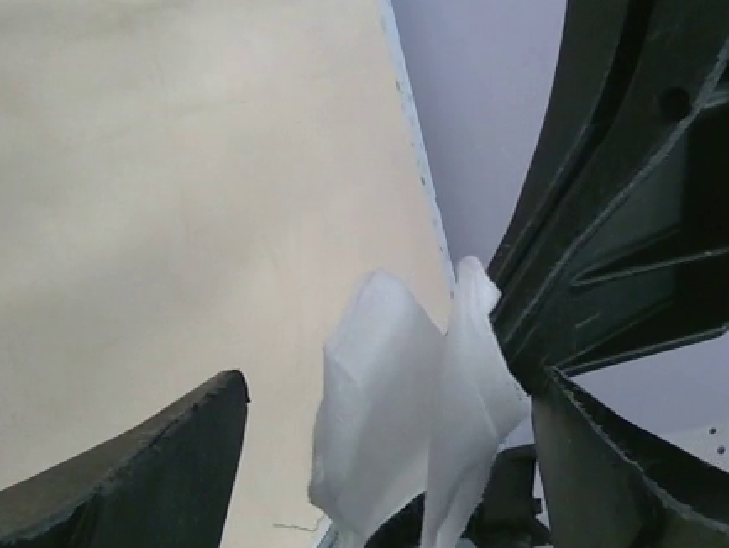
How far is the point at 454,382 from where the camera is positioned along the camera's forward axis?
133 millimetres

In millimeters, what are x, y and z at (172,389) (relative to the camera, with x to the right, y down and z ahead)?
(-107, 64, 378)

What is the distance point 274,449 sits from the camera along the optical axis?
45.6 centimetres

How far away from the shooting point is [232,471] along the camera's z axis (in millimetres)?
136

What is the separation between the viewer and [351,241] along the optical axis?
0.575m

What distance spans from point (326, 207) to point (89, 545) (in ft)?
1.552

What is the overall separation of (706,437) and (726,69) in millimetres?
389

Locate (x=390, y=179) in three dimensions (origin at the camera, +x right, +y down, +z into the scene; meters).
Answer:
(0.027, -0.095, 0.656)

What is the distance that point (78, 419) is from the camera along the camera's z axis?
323 millimetres

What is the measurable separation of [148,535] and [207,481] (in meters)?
0.027

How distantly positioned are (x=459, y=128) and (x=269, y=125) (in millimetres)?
337

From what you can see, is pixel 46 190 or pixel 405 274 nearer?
pixel 46 190

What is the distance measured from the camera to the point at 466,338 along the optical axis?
0.138m

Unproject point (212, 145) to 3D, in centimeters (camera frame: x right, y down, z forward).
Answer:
(-9.5, -8.1, 42.3)

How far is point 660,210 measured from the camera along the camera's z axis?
156mm

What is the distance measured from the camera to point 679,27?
0.138 metres

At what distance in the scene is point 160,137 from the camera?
15.17 inches

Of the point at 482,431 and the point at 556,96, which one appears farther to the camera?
the point at 556,96

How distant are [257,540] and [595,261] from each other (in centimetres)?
35.3

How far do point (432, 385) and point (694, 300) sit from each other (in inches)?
3.14

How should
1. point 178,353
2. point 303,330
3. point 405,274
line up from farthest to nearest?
point 405,274 → point 303,330 → point 178,353

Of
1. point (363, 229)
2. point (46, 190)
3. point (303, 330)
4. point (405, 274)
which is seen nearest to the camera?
point (46, 190)

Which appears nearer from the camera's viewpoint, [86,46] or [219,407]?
[219,407]
